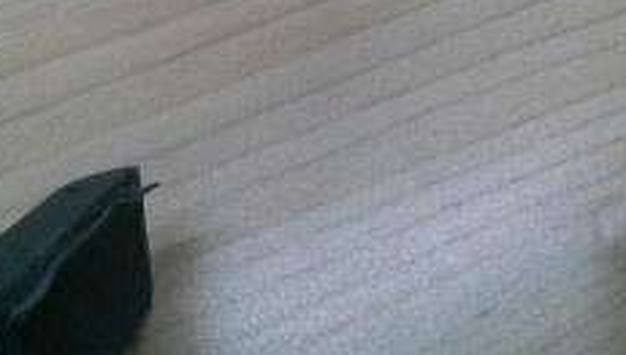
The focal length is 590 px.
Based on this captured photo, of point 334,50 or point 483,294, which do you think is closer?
point 483,294

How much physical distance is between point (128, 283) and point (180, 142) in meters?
0.044

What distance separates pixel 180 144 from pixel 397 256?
0.049 meters

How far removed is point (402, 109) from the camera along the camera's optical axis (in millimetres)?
123

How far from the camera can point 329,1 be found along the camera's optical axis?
13.4 centimetres

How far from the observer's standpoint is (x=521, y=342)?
103 mm

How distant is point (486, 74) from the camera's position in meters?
0.125

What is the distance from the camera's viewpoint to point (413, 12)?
0.133 meters

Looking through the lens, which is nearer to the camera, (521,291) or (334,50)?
(521,291)

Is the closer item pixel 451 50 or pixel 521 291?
pixel 521 291

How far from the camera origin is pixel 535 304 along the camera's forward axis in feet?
0.347

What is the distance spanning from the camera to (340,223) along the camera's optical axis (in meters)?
0.113

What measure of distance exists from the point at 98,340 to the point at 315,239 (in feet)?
0.154

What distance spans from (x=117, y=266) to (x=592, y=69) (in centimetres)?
10.4

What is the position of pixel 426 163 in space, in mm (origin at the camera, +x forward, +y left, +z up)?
(118, -23, 3)

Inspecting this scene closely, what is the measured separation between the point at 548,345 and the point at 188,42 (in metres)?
0.096

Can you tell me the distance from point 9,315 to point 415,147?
81 mm

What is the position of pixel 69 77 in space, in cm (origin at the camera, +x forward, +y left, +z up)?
(12.8, 5.2, 2.2)

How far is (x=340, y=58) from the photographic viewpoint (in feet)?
0.420

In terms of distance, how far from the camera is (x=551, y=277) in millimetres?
108

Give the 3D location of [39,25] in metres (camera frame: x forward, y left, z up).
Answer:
(0.133, 0.062, 0.034)
